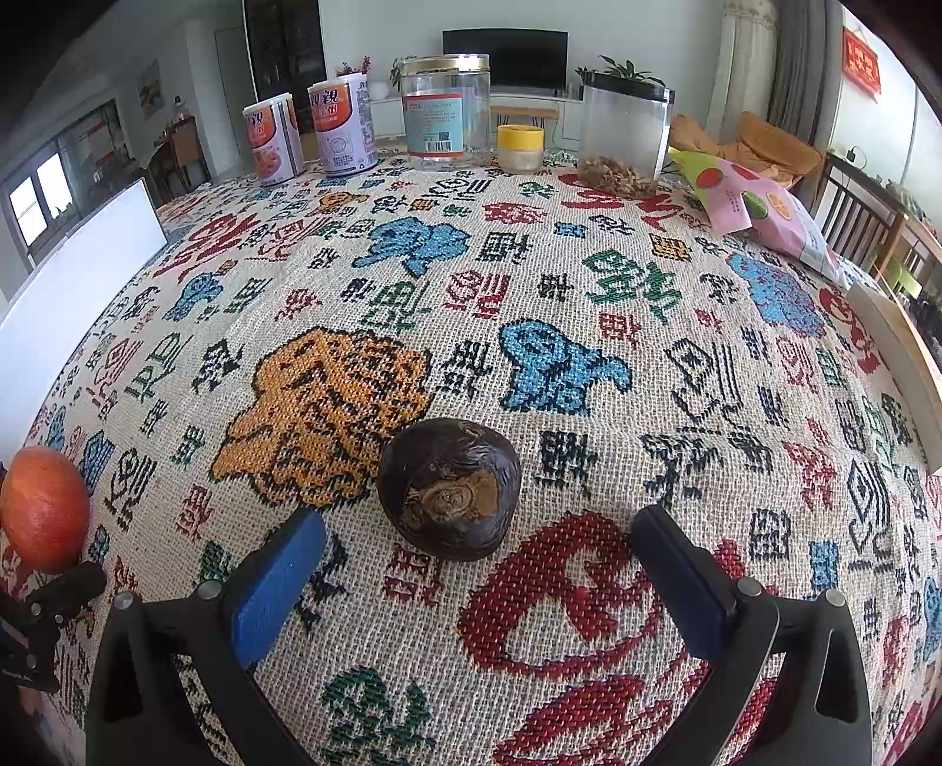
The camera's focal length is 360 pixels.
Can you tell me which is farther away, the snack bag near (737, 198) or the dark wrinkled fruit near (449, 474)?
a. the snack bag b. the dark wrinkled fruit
a
